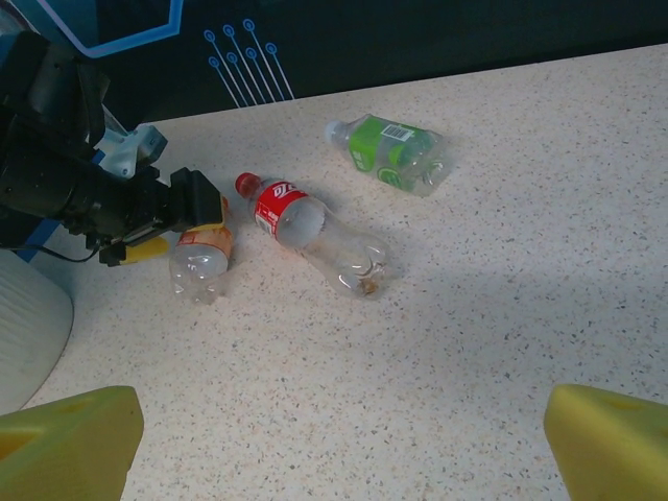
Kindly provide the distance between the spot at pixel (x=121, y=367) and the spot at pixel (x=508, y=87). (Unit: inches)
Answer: Roughly 22.1 in.
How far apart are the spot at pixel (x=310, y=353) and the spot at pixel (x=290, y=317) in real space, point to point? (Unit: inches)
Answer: Roughly 1.8 in.
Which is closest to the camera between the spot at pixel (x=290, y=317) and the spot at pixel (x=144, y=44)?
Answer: The spot at pixel (x=290, y=317).
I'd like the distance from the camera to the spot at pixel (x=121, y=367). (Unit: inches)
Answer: Roughly 17.4 in.
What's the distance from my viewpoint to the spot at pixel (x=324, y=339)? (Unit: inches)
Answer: Roughly 14.9 in.
